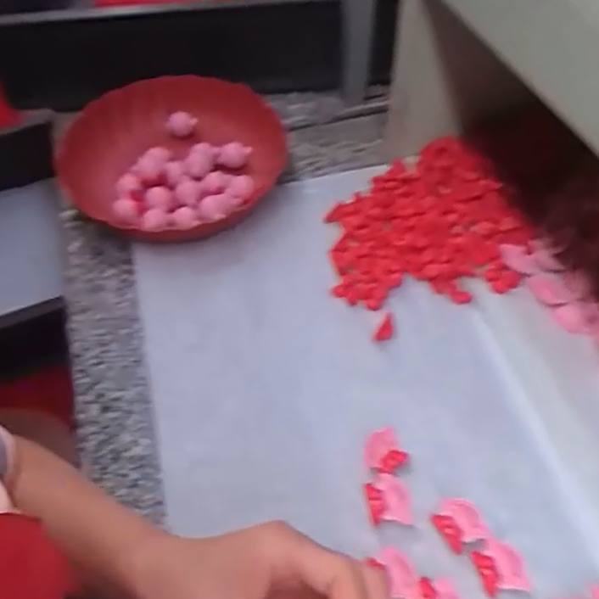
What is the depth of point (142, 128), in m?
0.67
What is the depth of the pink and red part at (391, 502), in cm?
45.1
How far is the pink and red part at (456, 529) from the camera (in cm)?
44.1
